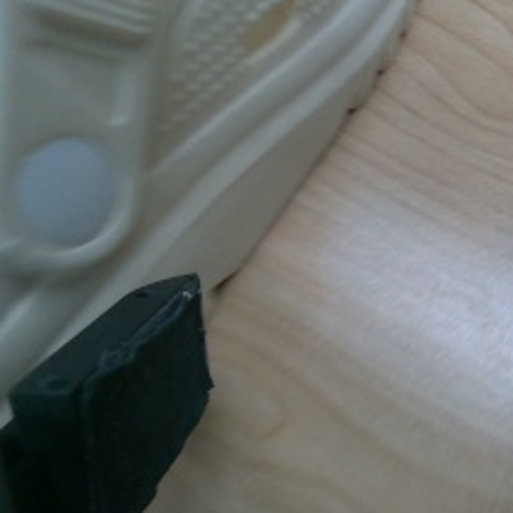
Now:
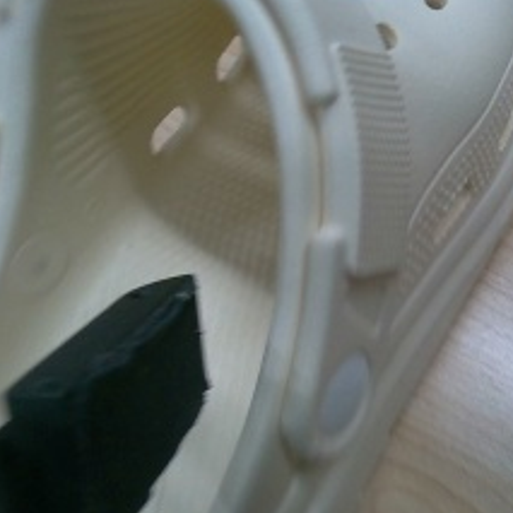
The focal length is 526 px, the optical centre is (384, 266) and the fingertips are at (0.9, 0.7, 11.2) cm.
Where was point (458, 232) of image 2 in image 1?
[285, 61]
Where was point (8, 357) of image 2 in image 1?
out of view
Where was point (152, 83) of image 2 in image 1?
out of view
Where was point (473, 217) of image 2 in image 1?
[307, 50]
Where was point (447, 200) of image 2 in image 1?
[253, 7]
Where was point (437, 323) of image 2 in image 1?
[261, 170]
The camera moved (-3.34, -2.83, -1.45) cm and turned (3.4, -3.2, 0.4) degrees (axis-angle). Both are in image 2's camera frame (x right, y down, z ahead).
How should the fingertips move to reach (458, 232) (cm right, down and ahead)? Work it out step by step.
Same point in image 1: (285, 61)
Lens distortion: small
Without the rotation = (285, 61) rotated by (-3.4, 3.2, -0.4) degrees = (316, 98)
Disparity in x = 316 - 458 = -142 px
Pixels from centre = 316 - 384 = -68 px
Depth = (focal length * move right - pixels from centre * move ahead) / disparity = (526 * (-3.34) - (-68) * (-1.45)) / (-142) = (-1756.84 - 98.6) / (-142) = -1855.44 / (-142) = 13.1 cm
Right of the camera = (x - centre x) * depth / focal length = (458 - 384) * 13.1 / 526 = 1.8 cm
Down from the camera = (y - centre y) * depth / focal length = (232 - 266) * 13.1 / 526 = -0.8 cm
From the fingertips = (right, down, depth) - fingertips = (1.8, -0.8, 13.1) - (0.9, 0.7, 11.2) = (0.9, -1.5, 1.9) cm
If I closed now, would that point be between the fingertips? no
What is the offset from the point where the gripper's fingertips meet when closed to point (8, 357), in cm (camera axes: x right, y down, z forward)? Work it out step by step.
Same point in image 1: out of view, so can't triangulate
Depth by eye: about 15.4 cm
Right of the camera = (x - centre x) * depth / focal length = (8 - 384) * 15.4 / 526 = -11.0 cm
Down from the camera = (y - centre y) * depth / focal length = (357 - 266) * 15.4 / 526 = 2.7 cm
From the fingertips = (right, down, depth) - fingertips = (-11.0, 2.7, 15.4) - (0.9, 0.7, 11.2) = (-11.9, 2.0, 4.2) cm
If I closed now, would that point be between the fingertips? no
